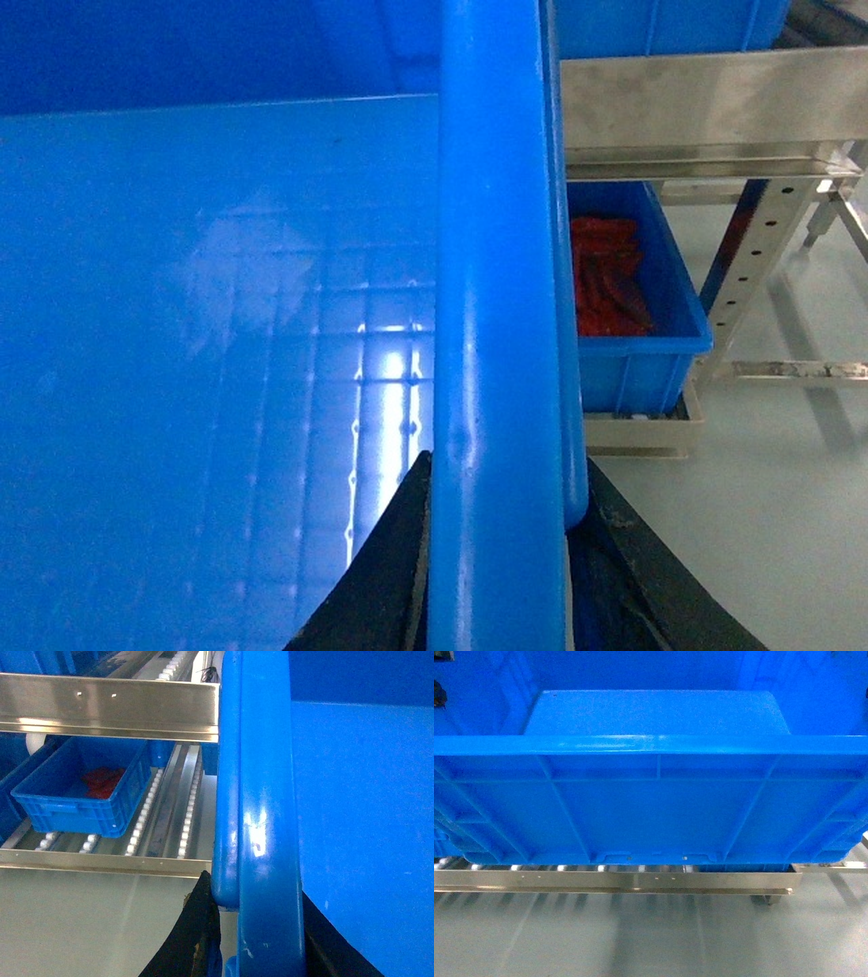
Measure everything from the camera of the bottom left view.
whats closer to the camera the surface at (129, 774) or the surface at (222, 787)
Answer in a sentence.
That would be the surface at (222, 787).
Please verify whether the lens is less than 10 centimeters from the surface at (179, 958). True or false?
True
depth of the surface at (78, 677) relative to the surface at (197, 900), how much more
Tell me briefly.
Close to 36.9 centimeters.
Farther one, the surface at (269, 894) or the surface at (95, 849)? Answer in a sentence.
I'd go with the surface at (95, 849).
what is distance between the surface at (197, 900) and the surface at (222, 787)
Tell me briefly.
Straight line: 3.6 centimeters.
